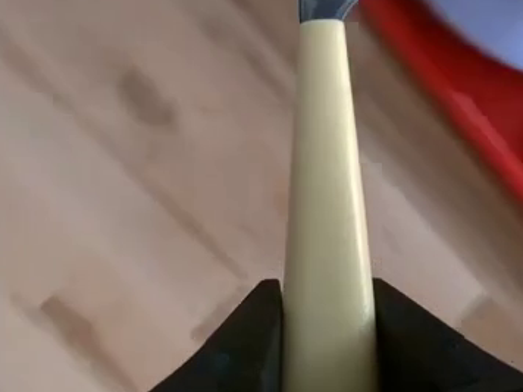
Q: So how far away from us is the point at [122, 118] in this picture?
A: About 23.7 cm.
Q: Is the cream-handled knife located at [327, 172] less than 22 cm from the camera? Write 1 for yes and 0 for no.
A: 1
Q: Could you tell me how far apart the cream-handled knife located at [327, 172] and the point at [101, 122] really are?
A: About 17.1 cm.
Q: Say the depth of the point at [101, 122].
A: About 23.6 cm.
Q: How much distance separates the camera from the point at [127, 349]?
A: About 24.2 cm.
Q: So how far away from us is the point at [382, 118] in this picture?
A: About 25.1 cm.
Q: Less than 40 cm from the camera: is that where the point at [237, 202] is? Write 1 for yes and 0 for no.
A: 1
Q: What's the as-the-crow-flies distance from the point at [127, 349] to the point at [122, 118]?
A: About 11.7 cm.
